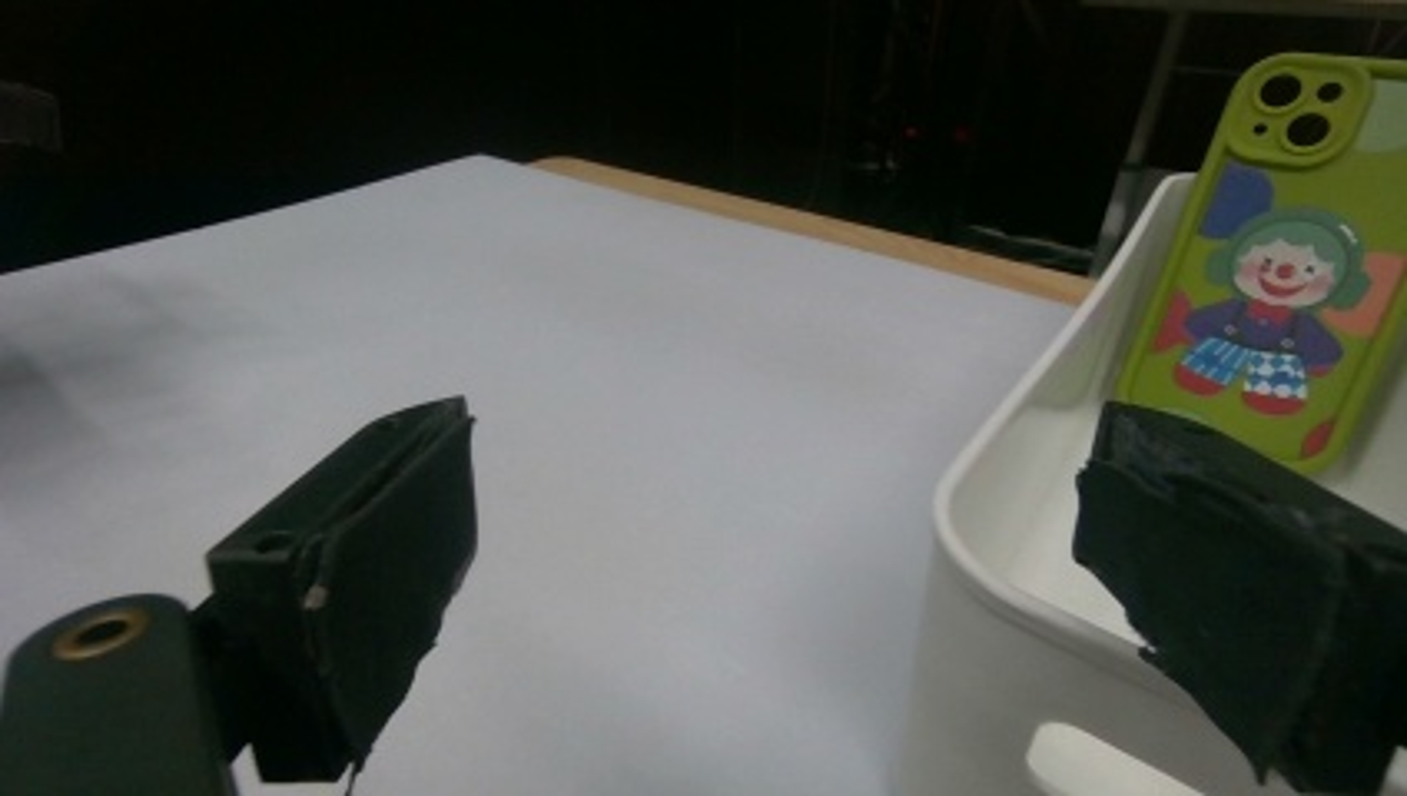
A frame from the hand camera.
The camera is 179 millimetres above the tabletop.
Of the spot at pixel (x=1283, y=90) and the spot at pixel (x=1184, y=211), the spot at pixel (x=1184, y=211) is lower.
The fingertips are 113 millimetres off the tabletop.
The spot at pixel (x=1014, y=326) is 0 millimetres above the tabletop.
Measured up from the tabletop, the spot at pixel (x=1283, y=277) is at 70 millimetres.
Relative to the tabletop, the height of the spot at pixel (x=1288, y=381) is 38 millimetres.
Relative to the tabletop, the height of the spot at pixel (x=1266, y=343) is 48 millimetres.
